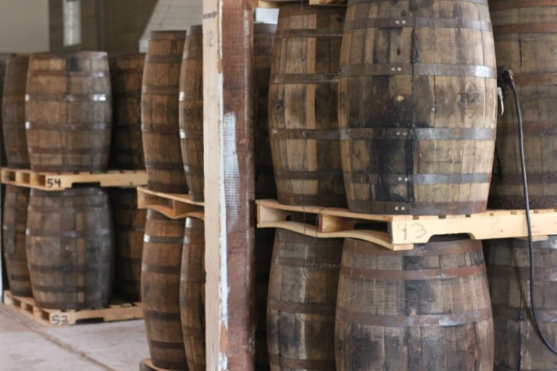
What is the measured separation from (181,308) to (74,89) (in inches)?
136

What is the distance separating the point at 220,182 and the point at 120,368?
264cm

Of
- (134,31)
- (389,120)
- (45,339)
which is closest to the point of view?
(389,120)

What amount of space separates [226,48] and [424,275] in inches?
69.2

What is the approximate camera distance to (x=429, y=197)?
482cm

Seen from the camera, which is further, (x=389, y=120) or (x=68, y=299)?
(x=68, y=299)

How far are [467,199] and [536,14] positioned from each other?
1.16 meters

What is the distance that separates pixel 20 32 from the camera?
53.7 feet

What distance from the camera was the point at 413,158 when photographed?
4797 mm

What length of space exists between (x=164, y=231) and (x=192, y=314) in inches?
30.6

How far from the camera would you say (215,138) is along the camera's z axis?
18.4 ft

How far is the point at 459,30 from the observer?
4.84 metres

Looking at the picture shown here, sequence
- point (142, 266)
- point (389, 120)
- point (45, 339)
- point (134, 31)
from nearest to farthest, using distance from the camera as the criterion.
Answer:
point (389, 120) < point (142, 266) < point (45, 339) < point (134, 31)

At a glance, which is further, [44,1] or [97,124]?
[44,1]

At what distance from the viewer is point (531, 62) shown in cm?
530

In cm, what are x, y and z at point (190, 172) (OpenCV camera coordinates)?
(-58, -9, 638)

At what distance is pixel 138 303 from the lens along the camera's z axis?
9.59 metres

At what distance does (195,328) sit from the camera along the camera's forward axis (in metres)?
6.32

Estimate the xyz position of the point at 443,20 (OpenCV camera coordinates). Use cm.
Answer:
(82, -82, 482)

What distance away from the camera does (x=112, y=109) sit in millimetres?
9562

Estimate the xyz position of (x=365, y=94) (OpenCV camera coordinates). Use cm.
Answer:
(44, -46, 486)

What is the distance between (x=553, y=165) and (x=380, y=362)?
4.80ft

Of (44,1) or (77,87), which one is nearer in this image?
(77,87)
